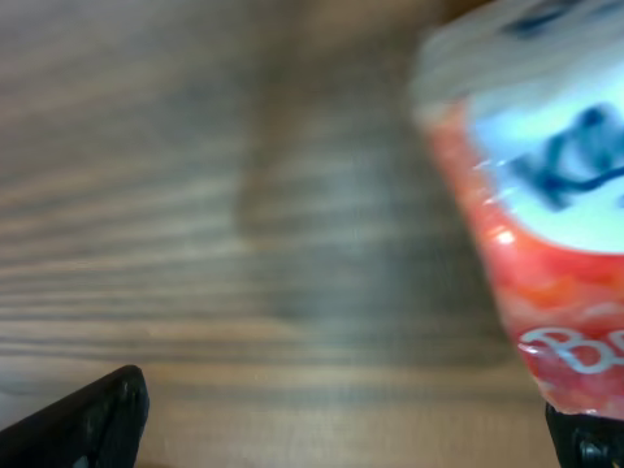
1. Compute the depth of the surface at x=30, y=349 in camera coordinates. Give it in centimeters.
Somewhere near 18.1 cm.
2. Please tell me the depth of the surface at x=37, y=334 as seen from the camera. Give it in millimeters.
171 mm from the camera.
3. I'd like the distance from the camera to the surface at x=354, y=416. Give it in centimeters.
Estimated at 14.7 cm.
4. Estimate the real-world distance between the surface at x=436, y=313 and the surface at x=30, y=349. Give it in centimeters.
16.7 cm or so.
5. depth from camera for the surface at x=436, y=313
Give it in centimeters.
10.4 cm.
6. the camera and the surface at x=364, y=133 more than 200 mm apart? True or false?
False.
